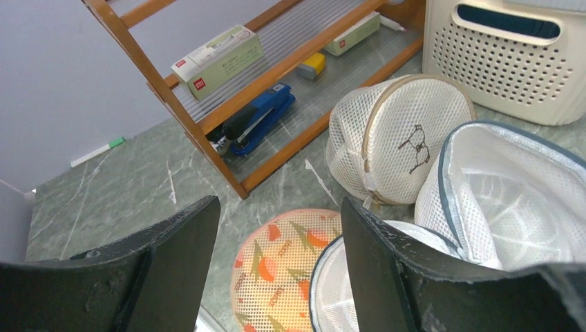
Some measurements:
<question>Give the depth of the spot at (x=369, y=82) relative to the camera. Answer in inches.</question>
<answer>20.6 in</answer>
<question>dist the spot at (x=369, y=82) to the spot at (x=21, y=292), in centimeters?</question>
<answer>53.6 cm</answer>
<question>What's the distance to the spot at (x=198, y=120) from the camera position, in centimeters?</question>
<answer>36.3 cm</answer>
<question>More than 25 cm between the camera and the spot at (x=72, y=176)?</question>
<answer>yes</answer>
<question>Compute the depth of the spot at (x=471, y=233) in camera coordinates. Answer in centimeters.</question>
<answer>27.5 cm</answer>
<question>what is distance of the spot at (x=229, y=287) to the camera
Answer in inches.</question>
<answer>15.5 in</answer>
